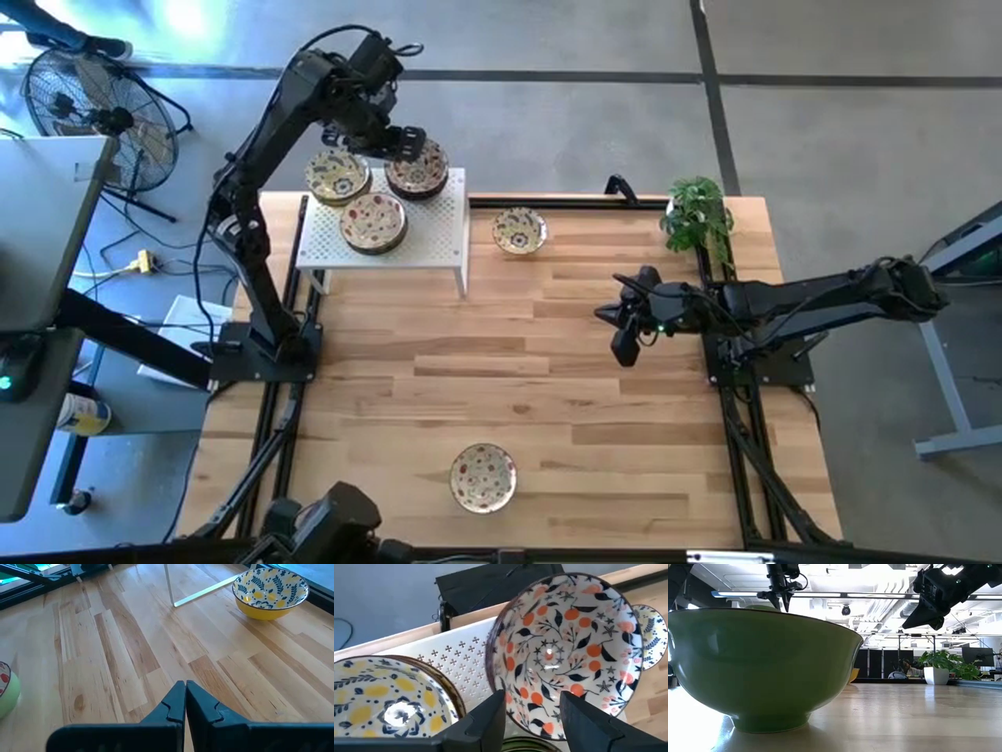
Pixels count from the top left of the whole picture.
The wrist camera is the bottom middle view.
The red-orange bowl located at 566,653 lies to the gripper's right.
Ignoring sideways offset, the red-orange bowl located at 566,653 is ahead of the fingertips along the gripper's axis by 3.3 inches.
